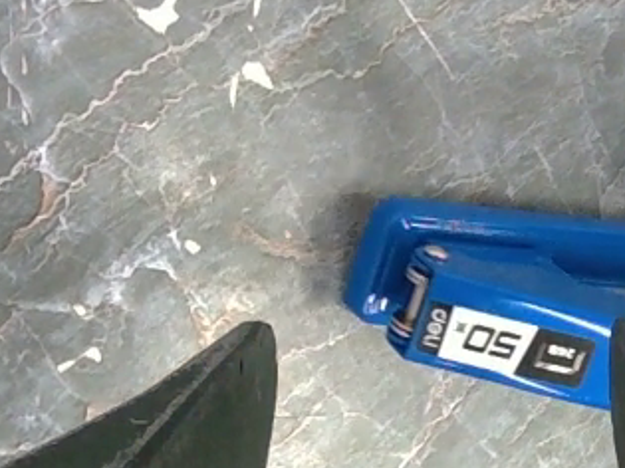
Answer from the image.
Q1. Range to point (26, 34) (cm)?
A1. 18.2 centimetres.

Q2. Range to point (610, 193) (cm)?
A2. 25.6 centimetres.

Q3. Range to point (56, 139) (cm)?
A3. 18.7 centimetres.

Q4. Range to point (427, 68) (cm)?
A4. 22.3 centimetres.

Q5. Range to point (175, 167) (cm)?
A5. 19.8 centimetres.

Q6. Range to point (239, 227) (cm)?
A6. 20.6 centimetres.

